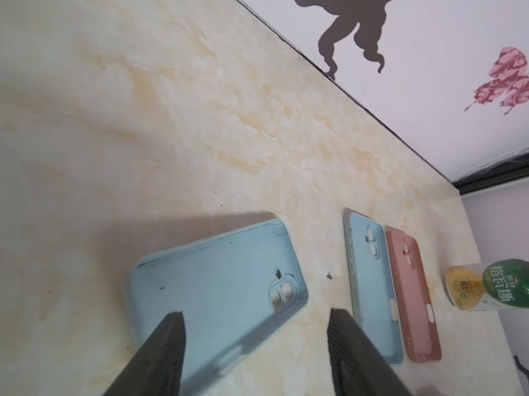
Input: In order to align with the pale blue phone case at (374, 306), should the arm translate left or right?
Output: That's right.
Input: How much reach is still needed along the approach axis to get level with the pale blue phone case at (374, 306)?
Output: Around 15.2 centimetres forward.
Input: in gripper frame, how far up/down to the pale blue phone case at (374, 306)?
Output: It's 18.1 centimetres down in the gripper's frame.
